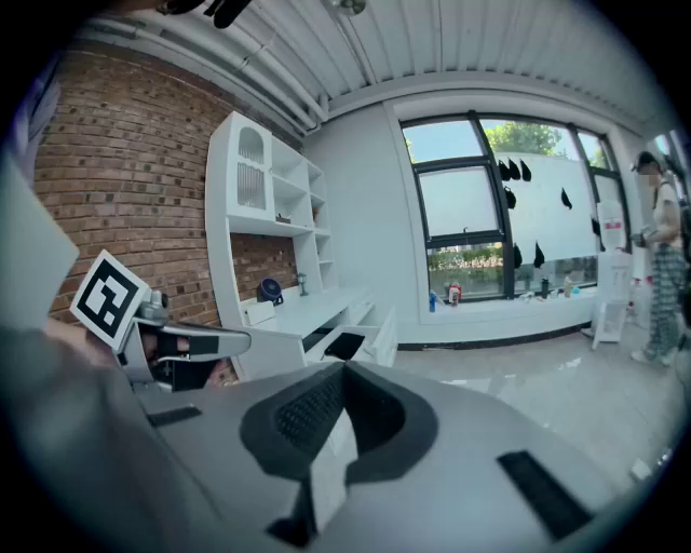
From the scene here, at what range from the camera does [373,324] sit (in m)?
1.582

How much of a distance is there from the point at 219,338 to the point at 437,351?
1760 millimetres

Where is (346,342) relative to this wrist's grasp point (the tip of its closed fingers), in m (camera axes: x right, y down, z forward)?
(0.004, 0.260, 0.658)

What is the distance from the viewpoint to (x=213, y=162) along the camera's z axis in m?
0.623

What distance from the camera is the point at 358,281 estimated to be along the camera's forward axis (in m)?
1.575

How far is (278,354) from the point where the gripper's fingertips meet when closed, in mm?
573

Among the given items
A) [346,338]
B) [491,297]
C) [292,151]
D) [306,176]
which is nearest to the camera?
[346,338]

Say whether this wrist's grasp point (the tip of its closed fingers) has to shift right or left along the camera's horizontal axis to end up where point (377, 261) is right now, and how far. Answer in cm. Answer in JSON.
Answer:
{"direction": "right", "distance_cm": 29.4}

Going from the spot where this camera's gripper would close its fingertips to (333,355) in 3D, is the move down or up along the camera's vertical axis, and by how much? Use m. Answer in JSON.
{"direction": "down", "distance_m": 0.294}

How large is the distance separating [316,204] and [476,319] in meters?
1.850

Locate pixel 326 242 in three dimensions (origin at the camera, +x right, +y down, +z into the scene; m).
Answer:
(-0.188, -0.340, 1.496)

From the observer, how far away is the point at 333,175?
4.975 ft

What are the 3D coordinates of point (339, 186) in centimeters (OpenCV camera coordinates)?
(-7.1, -93.0, 150.7)

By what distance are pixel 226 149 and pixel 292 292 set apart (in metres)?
1.026

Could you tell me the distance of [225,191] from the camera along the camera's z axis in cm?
59.2

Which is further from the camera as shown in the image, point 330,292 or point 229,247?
point 330,292

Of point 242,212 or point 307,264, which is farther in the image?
point 307,264

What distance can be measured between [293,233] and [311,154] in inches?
44.72

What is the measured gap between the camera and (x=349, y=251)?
1.559 m

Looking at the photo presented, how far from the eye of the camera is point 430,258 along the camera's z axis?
1.619 meters

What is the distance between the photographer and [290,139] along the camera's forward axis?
1465mm

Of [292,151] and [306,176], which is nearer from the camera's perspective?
[292,151]

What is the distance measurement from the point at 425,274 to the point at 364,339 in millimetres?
926

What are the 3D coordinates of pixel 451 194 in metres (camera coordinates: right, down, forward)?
(1.105, -0.883, 1.430)

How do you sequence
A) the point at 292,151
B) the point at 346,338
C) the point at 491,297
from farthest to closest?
1. the point at 491,297
2. the point at 292,151
3. the point at 346,338

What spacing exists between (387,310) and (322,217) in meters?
1.084

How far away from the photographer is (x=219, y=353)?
0.144 meters
